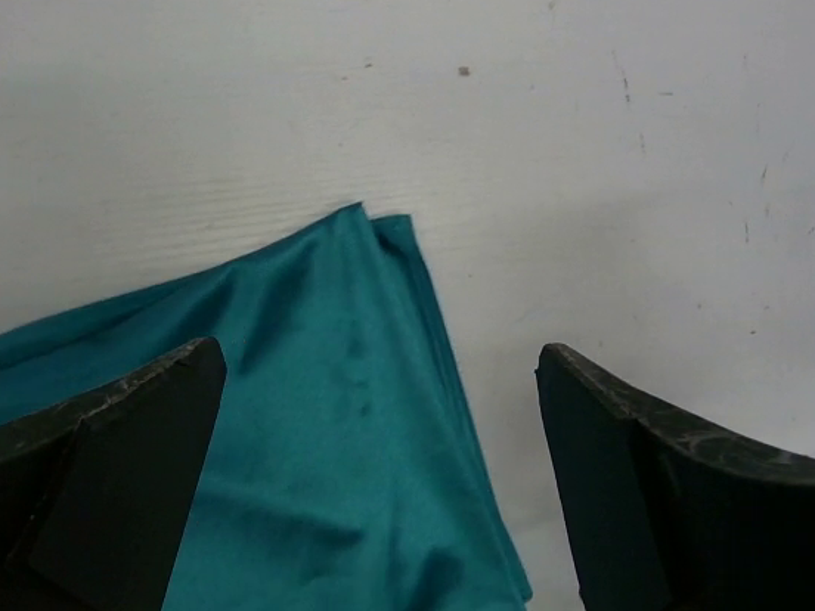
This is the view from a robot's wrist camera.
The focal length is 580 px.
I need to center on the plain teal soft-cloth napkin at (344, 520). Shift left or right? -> Left.
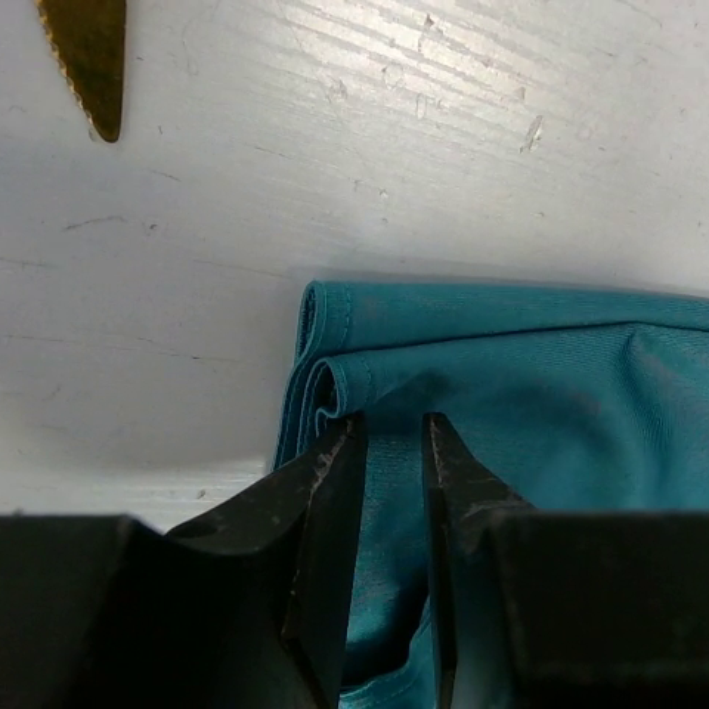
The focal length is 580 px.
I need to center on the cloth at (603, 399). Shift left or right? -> Right.
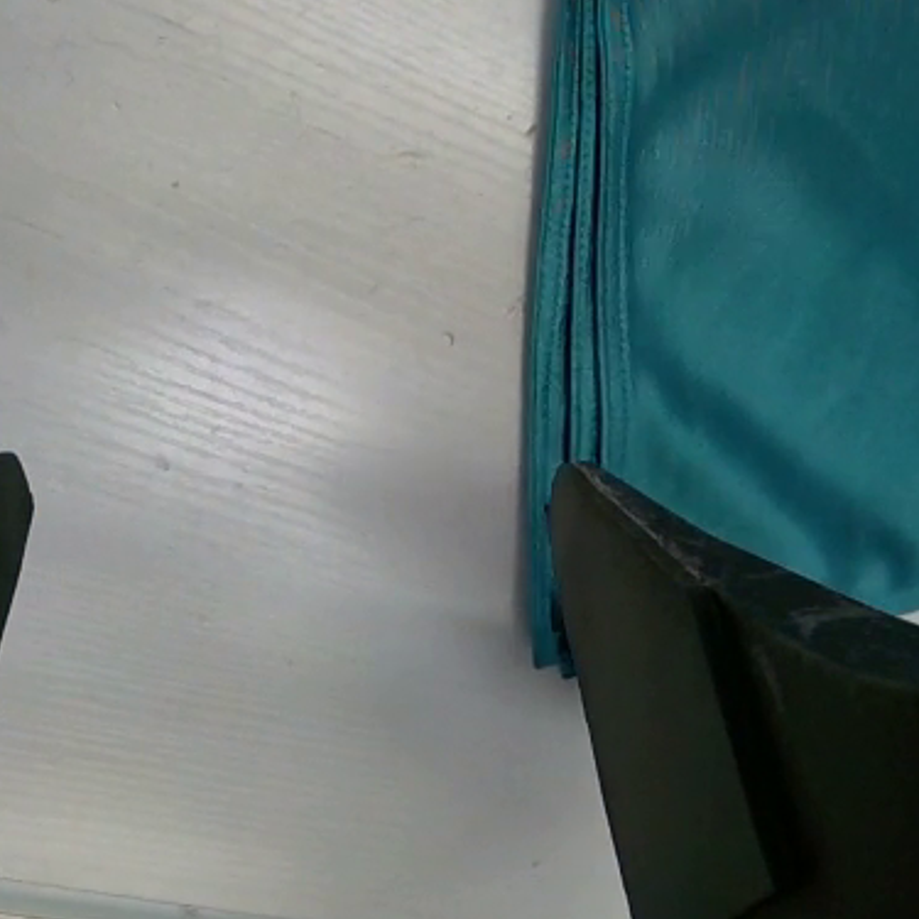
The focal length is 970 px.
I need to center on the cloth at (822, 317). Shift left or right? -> Right.
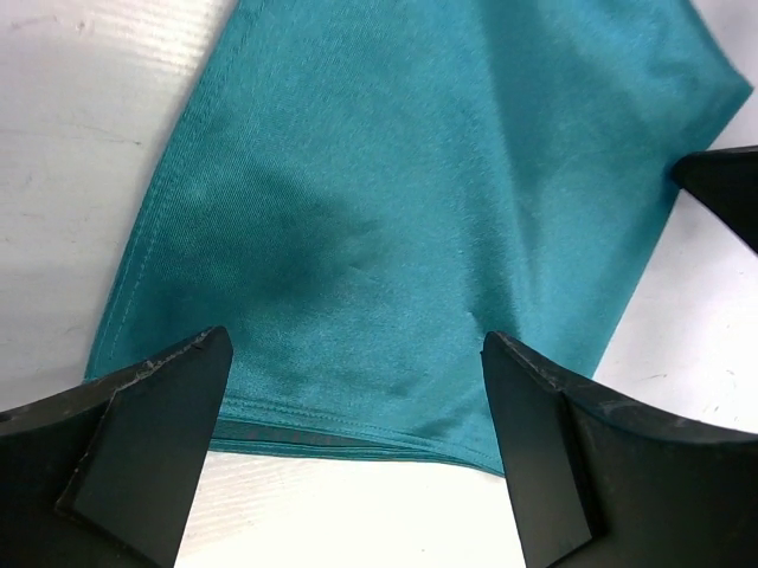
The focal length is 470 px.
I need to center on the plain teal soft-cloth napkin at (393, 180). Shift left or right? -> Right.
